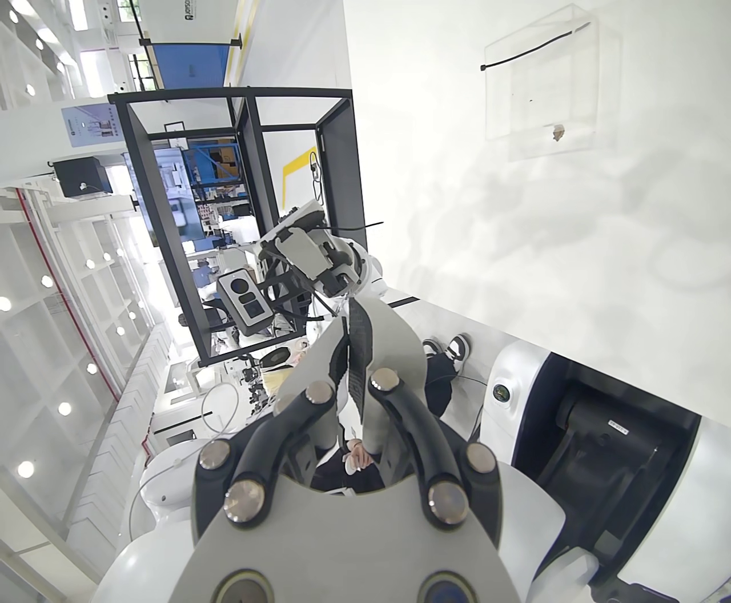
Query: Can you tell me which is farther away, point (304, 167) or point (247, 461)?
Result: point (304, 167)
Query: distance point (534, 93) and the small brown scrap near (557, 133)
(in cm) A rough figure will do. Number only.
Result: 5
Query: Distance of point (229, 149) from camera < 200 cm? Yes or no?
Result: No.
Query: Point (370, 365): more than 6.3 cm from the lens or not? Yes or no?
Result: Yes.
